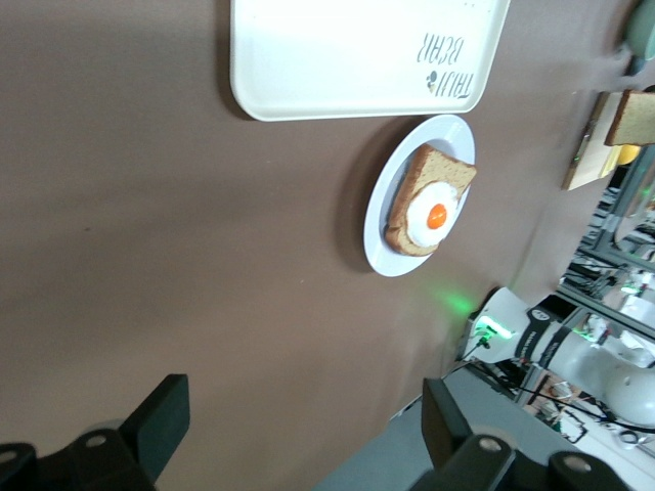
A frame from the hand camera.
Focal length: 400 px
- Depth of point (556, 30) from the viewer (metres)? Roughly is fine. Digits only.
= 0.62
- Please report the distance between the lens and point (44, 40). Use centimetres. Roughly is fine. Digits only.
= 22
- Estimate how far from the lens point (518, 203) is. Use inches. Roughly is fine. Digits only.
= 33
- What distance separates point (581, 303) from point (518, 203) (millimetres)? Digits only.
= 921
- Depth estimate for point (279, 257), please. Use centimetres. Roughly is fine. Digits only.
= 43
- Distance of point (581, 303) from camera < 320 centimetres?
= Yes
